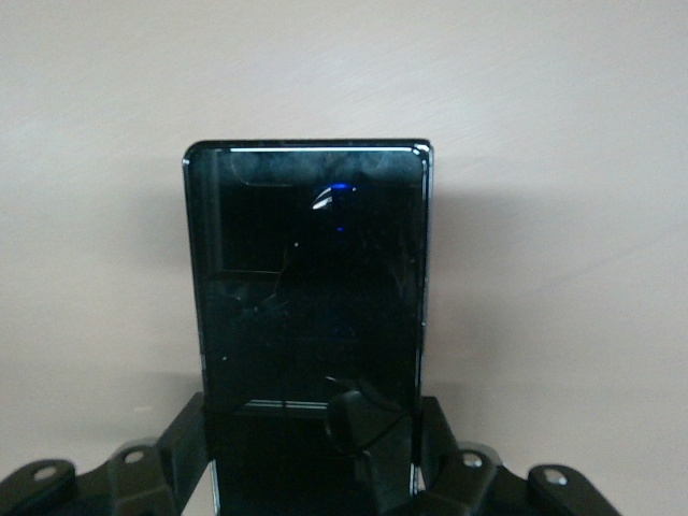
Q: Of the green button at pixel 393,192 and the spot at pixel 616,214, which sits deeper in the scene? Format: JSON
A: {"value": null}
